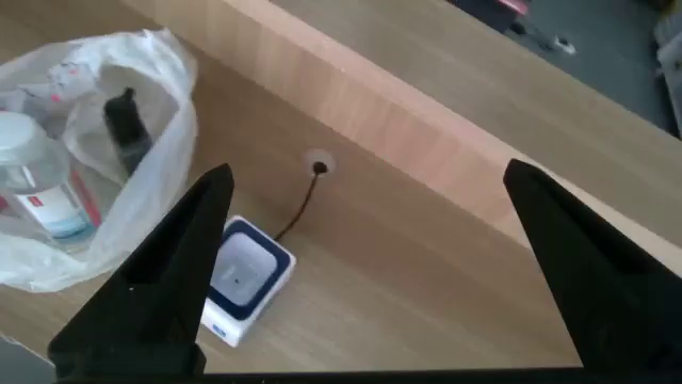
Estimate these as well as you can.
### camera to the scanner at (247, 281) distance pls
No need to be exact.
Estimated at 0.41 meters.

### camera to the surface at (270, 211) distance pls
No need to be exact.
Estimated at 0.48 meters.

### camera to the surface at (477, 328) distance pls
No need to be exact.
Estimated at 0.49 meters.

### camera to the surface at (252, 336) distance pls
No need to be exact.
Estimated at 0.40 meters.

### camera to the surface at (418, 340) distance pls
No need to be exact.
Estimated at 0.46 meters.

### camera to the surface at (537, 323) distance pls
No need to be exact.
Estimated at 0.54 meters.

